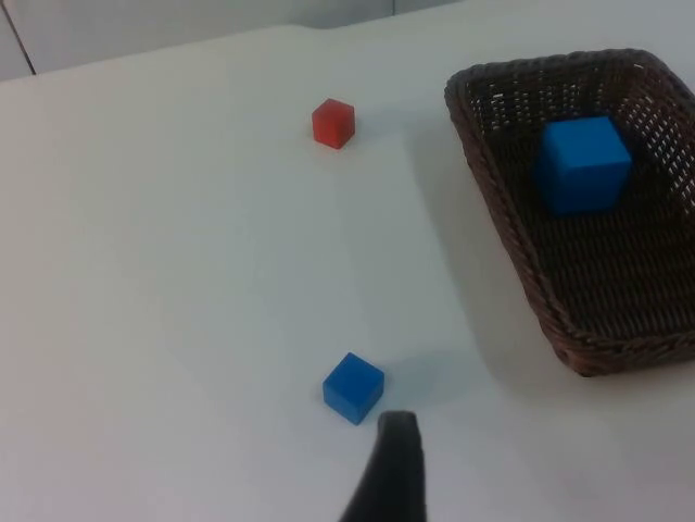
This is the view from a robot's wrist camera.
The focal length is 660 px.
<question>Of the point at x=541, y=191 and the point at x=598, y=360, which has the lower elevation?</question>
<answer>point at x=541, y=191</answer>
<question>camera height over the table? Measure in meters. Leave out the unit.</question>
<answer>0.391</answer>
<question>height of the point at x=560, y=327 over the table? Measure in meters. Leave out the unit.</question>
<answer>0.069</answer>
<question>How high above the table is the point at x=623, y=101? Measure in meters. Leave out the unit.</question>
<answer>0.034</answer>
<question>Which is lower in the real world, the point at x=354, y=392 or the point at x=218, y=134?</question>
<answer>point at x=218, y=134</answer>
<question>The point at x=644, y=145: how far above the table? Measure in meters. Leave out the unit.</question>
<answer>0.019</answer>
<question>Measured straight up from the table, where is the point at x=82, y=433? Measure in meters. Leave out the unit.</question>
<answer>0.000</answer>
